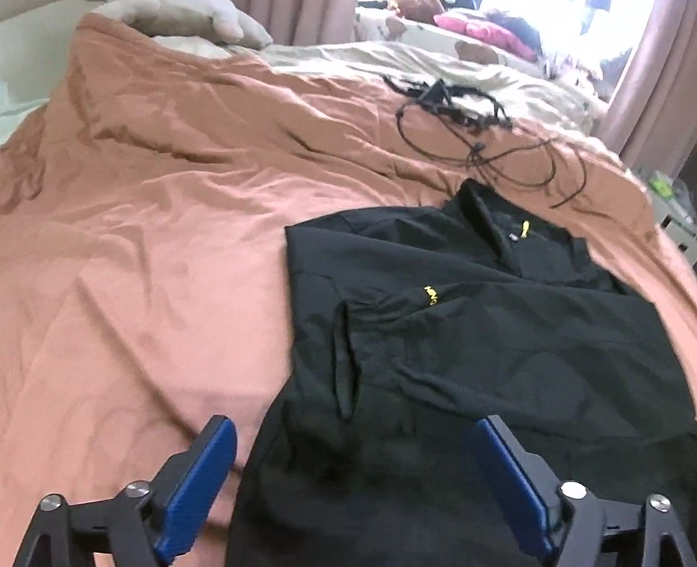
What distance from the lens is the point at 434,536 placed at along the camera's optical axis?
0.18 metres

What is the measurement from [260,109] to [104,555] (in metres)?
0.58

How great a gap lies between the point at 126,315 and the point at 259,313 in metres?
0.13

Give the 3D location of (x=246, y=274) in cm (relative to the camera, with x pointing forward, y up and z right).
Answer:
(33.4, 1.0, -10.2)

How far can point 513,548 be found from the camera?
172 mm

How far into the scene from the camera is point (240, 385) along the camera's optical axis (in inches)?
9.87

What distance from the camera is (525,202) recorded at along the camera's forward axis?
526 millimetres

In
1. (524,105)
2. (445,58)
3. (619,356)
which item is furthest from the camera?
(445,58)

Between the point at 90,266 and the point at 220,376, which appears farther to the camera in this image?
the point at 90,266

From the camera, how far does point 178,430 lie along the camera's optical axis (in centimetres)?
21.4

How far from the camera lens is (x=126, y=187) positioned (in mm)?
407

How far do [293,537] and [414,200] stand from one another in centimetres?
42.7

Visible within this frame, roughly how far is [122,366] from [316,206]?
0.29 m

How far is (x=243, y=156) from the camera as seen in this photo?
462 mm

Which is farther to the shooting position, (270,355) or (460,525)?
(270,355)

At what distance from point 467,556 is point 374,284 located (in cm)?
24.5

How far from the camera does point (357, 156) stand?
494 mm

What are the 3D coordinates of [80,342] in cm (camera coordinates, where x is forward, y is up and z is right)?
(24.4, -4.6, -24.9)

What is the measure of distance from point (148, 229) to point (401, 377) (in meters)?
0.33

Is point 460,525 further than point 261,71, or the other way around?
point 261,71

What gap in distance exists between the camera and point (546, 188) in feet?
1.80

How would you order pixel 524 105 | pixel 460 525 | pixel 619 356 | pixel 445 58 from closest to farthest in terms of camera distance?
pixel 460 525
pixel 619 356
pixel 524 105
pixel 445 58

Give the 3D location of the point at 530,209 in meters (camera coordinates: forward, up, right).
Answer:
(0.511, 0.131, 0.302)
